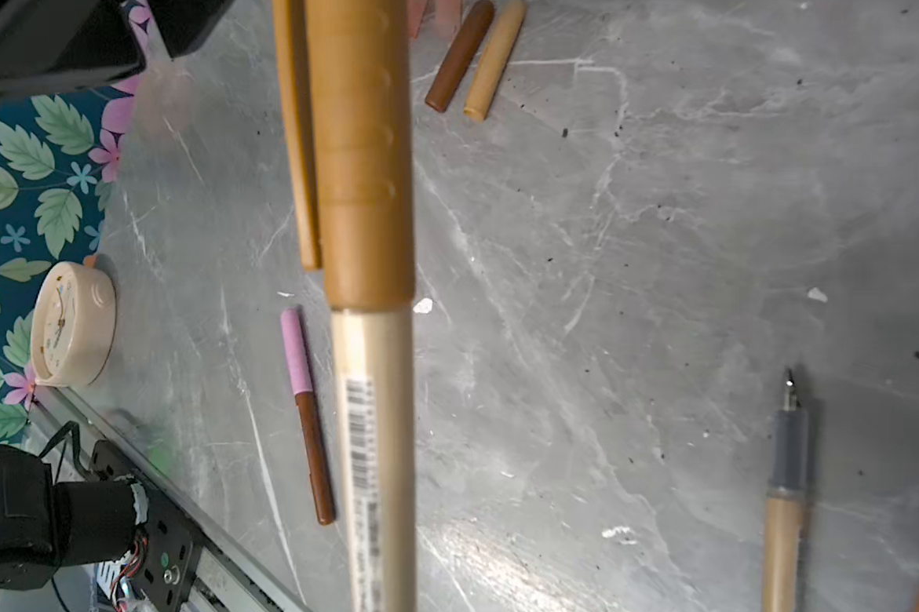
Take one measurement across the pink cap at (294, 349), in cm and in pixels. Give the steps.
Physical size: about 5.8 cm
Edge pixels: (287, 309), (303, 392)
Size in the image = sqrt((303 - 287)^2 + (392 - 309)^2) = 85 px
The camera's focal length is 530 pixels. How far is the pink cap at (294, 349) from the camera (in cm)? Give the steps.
Depth = focal length * physical size / size in the image = 530 * 5.8 / 85 = 36.2 cm
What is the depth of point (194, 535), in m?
0.405
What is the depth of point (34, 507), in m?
0.382
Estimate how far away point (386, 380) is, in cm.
6.8
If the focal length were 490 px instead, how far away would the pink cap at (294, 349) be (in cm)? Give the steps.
Depth = focal length * physical size / size in the image = 490 * 5.8 / 85 = 33.4 cm
